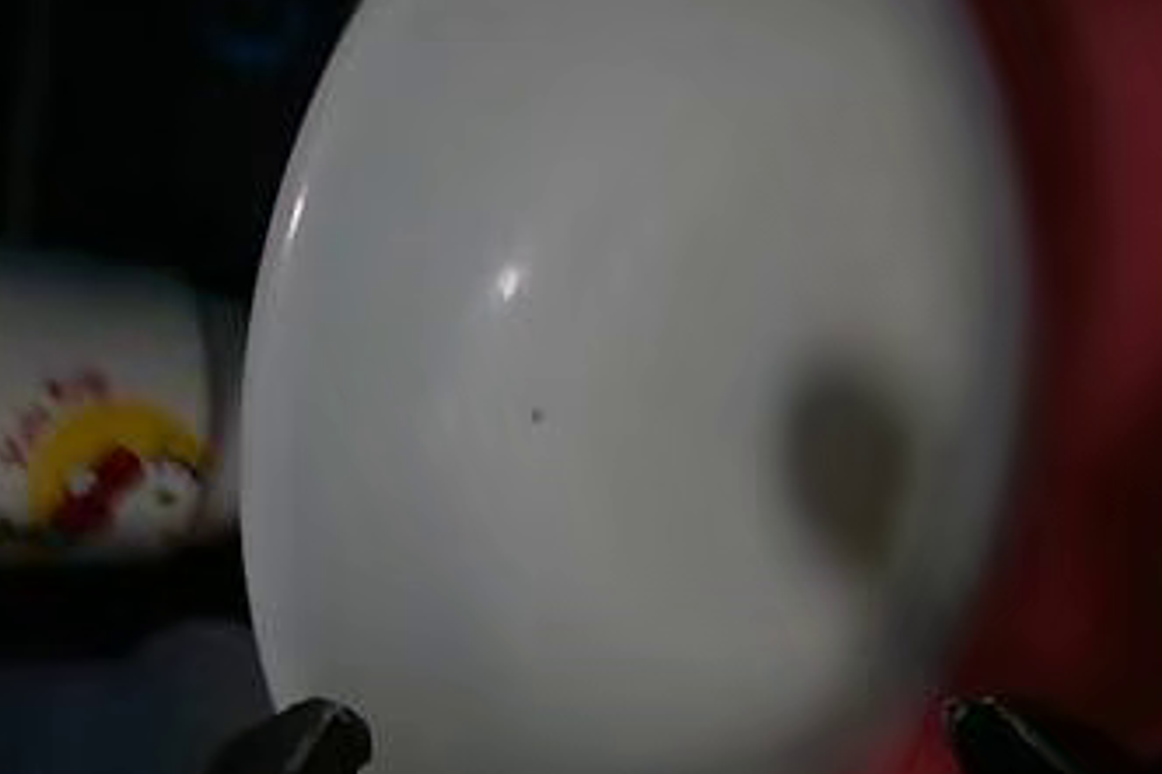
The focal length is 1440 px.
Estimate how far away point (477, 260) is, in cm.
24.6
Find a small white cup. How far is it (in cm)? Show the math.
Pixel: (68, 387)
Opposite edges: (64, 557), (77, 260)
Size in the image = √((77 - 64)² + (557 - 260)²) = 297 px
True size ≈ 7.5 cm
Distance = focal length × true size / size in the image = 1440 × 7.5 / 297 = 36.4 cm
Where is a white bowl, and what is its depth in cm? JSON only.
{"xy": [652, 176], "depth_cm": 22.7}
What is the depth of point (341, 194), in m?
0.245
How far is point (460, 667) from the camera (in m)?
0.240
